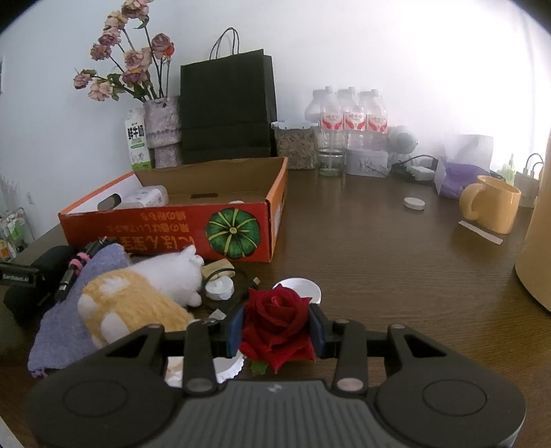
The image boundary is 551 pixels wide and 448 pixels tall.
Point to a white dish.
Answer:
(303, 288)

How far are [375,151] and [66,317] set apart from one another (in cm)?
65.6

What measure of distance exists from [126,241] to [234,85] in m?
0.49

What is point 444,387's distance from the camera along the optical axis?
47mm

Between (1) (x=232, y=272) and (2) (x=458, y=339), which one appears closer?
(2) (x=458, y=339)

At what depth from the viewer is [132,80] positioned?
1.627 ft

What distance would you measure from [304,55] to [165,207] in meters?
0.62

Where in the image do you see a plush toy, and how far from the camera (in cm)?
(145,293), 14.8 cm

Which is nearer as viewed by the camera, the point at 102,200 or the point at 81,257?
the point at 81,257

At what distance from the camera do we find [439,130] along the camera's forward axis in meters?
0.59

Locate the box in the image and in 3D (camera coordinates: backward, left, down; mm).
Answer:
[193, 224], at (-264, 89, -26)

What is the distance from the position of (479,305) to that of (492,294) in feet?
0.12

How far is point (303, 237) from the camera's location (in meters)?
0.33

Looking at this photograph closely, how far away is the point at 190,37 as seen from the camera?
0.57 meters

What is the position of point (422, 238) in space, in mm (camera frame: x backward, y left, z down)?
(-313, -201, -13)

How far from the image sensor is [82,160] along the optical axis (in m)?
0.86

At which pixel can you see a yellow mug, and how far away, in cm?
[492, 203], 30.7 cm

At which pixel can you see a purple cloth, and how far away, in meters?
(62, 324), 0.171 meters

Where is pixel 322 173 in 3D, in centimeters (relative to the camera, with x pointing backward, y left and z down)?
(-59.3, -11.1, -18.0)

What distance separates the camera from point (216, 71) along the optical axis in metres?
0.54

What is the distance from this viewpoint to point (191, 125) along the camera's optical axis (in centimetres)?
62.2

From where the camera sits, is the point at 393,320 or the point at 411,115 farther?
the point at 411,115
